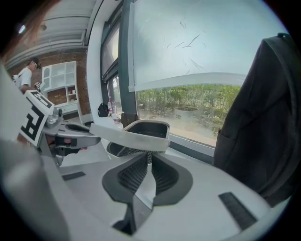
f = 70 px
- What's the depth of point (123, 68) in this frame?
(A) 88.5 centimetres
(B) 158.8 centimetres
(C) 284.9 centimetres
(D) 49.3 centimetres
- D
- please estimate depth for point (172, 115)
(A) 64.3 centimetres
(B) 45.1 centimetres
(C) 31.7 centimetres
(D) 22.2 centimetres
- B
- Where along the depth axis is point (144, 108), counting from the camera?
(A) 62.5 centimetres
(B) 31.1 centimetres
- A
